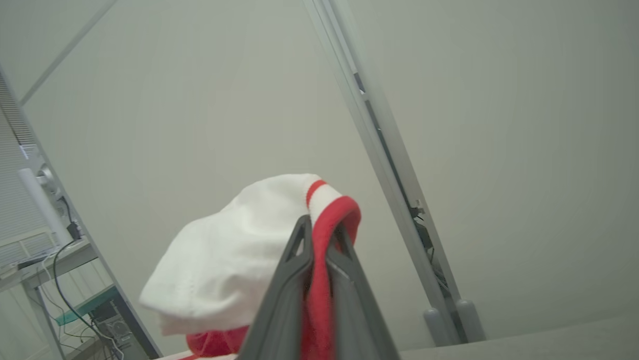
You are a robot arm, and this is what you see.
Query: Can you see whether pixel (78, 105) or pixel (573, 215) is farther from the camera?
(A) pixel (573, 215)
(B) pixel (78, 105)
Result: B
Query: What is the depth value of pixel (116, 93)?
(A) 675 mm
(B) 2311 mm
(C) 1249 mm
(D) 4275 mm
Result: A
Query: Determine whether pixel (569, 293) is positioned farther from the camera than pixel (84, 53).
(A) No
(B) Yes
Result: A
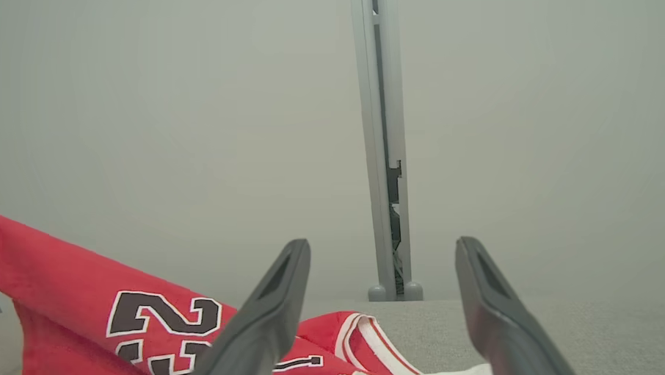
Query: Can you see whether pixel (304, 173) or pixel (553, 363) is farther from the camera?
(A) pixel (553, 363)
(B) pixel (304, 173)
Result: B
Query: What is the depth value of pixel (122, 370)?
(A) 285 mm
(B) 189 mm
(C) 125 mm
Result: A
Query: Determine whether pixel (423, 360) is positioned farther from the camera than pixel (318, 150).
(A) Yes
(B) No
Result: B
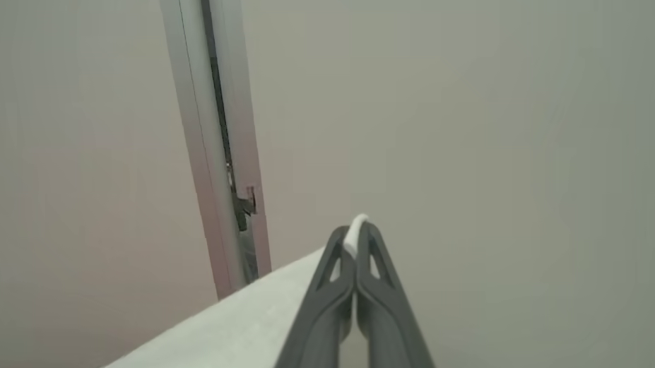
Query: What is the depth value of pixel (197, 227)?
(A) 1571 mm
(B) 1008 mm
(C) 414 mm
(D) 646 mm
Result: C
